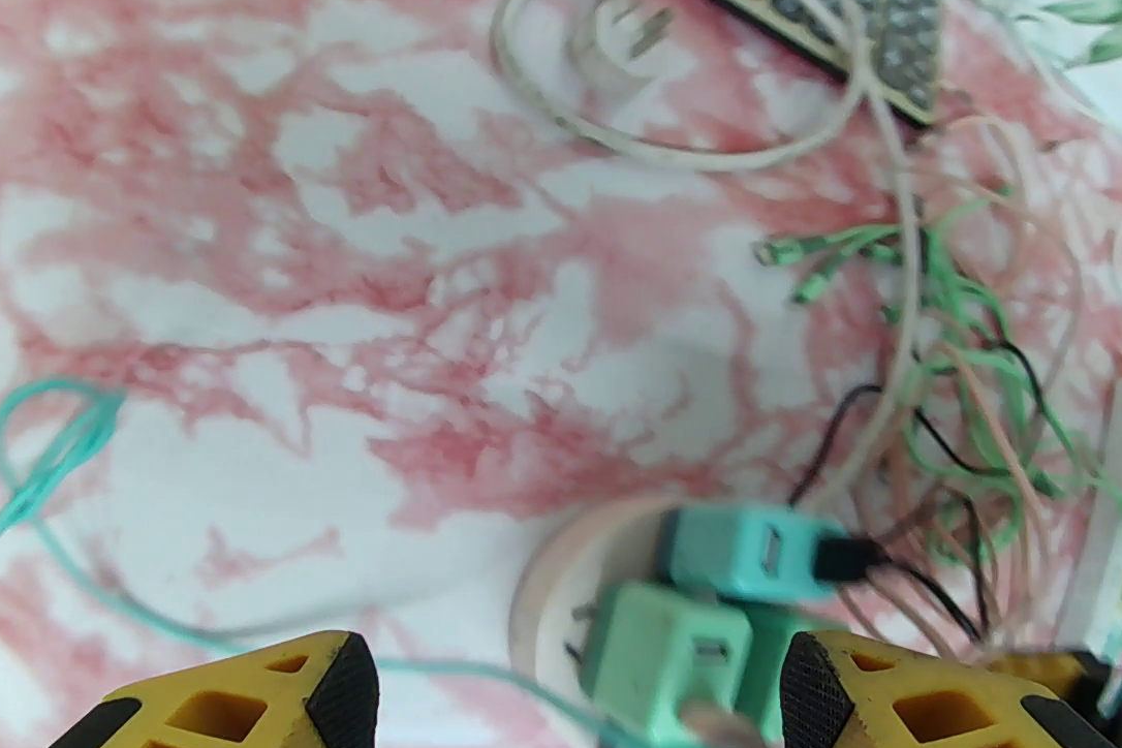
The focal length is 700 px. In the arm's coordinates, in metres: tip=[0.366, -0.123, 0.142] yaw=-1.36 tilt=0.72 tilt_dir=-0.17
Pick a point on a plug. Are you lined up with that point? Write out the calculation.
Plug: pixel (616, 43)
Going straight down, the gripper lands at: (411, 537)
Error right in the picture ~ 0.064 m
Error up in the picture ~ 0.176 m
Picture right, in the arm's axes = (cos(yaw), sin(yaw)) = (cos(-1.36), sin(-1.36)) = (0.209, -0.978)
Picture up, in the arm's axes = (-sin(yaw), cos(yaw)) = (0.978, 0.209)
Move = error right * picture right + error up * picture up = 0.064 * (0.209, -0.978) + 0.176 * (0.978, 0.209) = (0.186, -0.026) m
Target = tip + move = (0.366, -0.123) + (0.186, -0.026) = (0.552, -0.149) m
Length of the move = sqrt(0.186**2 + (-0.026)**2) = 0.188 m
Lined up (within 0.02 m)? 0.188 >= 0.02, so no
